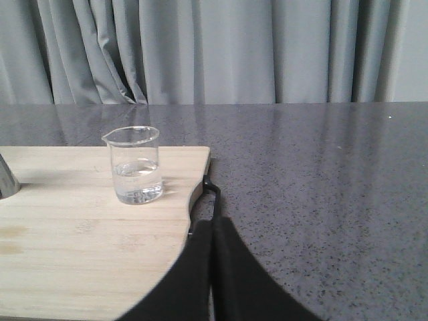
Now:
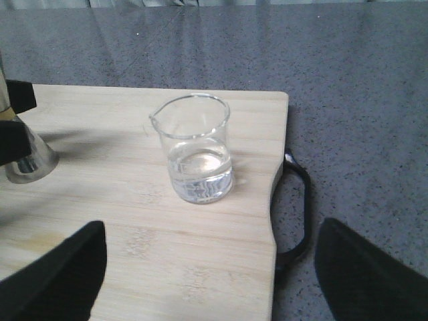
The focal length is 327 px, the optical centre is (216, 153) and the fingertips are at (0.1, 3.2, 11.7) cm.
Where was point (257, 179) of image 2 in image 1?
[180, 190]
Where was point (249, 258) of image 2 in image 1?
[170, 228]
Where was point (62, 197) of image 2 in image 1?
[24, 207]
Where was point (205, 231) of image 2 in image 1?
[139, 217]
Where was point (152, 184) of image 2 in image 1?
[99, 196]
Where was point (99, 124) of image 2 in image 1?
[57, 167]
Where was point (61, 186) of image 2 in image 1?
[24, 201]
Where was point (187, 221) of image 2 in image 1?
[125, 214]
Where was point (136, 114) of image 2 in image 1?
[89, 160]
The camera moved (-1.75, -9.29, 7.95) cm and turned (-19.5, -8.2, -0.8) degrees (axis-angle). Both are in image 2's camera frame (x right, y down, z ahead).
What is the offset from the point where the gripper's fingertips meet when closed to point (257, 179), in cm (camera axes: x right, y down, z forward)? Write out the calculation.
In image 1: (180, 190)
Lens distortion: small
With the camera's turn undone = (180, 190) rotated by (19.5, 8.2, 0.8) degrees = (227, 77)
Shift in y = 77 - 179 = -102 px
Pixels from centre = 77 - 153 = -76 px
Depth = (focal length * move down - pixels from centre * move ahead) / shift = (327 * (-9.29) - (-76) * 7.95) / (-102) = (-3037.83 - (-604.2)) / (-102) = -2433.63 / (-102) = 23.9 cm
Right of the camera = (x - centre x) * depth / focal length = (257 - 216) * 23.9 / 327 = 3.0 cm
Down from the camera = (y - centre y) * depth / focal length = (179 - 153) * 23.9 / 327 = 1.9 cm
Offset = (right, down, depth) - fingertips = (3.0, 1.9, 23.9) - (0.1, 3.2, 11.7) = (2.9, -1.3, 12.2) cm
Would the fingertips close on that exact spot? no
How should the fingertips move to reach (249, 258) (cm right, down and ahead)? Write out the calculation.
In image 1: (170, 228)
Lens distortion: small
With the camera's turn undone = (170, 228) rotated by (19.5, 8.2, 0.8) degrees = (218, 115)
Shift in y = 115 - 258 = -143 px
Pixels from centre = 115 - 153 = -38 px
Depth = (focal length * move down - pixels from centre * move ahead) / shift = (327 * (-9.29) - (-38) * 7.95) / (-143) = (-3037.83 - (-302.1)) / (-143) = -2735.73 / (-143) = 19.1 cm
Right of the camera = (x - centre x) * depth / focal length = (249 - 216) * 19.1 / 327 = 1.9 cm
Down from the camera = (y - centre y) * depth / focal length = (258 - 153) * 19.1 / 327 = 6.1 cm
Offset = (right, down, depth) - fingertips = (1.9, 6.1, 19.1) - (0.1, 3.2, 11.7) = (1.8, 2.9, 7.4) cm
Would the fingertips close on that exact spot? no
